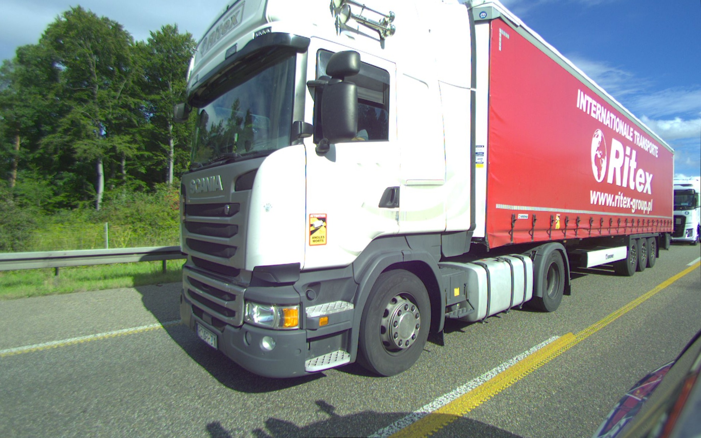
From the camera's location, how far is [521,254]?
5202 millimetres

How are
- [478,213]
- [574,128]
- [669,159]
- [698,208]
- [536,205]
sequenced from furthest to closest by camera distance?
[698,208] > [669,159] > [574,128] > [536,205] > [478,213]

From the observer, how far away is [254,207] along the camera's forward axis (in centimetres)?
291

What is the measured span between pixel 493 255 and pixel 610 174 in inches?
174

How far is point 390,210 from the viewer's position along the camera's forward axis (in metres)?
3.30

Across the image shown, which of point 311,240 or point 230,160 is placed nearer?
point 311,240

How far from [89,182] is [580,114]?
5936cm

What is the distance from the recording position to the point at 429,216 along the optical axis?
369 centimetres

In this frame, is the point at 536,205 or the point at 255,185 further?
the point at 536,205

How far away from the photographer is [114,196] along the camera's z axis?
18333 mm

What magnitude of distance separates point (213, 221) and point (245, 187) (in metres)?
0.78

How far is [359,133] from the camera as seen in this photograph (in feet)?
9.87

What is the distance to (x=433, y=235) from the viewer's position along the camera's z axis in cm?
378

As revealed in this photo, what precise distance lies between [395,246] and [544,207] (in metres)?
3.22

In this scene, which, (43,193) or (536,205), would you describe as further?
(43,193)

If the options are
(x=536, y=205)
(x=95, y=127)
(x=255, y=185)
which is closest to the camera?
(x=255, y=185)

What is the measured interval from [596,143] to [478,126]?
428 centimetres

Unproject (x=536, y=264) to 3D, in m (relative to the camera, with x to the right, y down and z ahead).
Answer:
(2.85, 0.72, 5.43)

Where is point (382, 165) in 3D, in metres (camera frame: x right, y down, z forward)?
(0.33, -0.43, 3.24)

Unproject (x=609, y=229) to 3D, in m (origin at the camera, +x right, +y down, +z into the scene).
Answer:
(5.58, 0.29, 7.67)

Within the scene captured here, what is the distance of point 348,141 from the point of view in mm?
2968

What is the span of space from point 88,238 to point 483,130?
14248mm

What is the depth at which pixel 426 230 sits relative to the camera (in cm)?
370
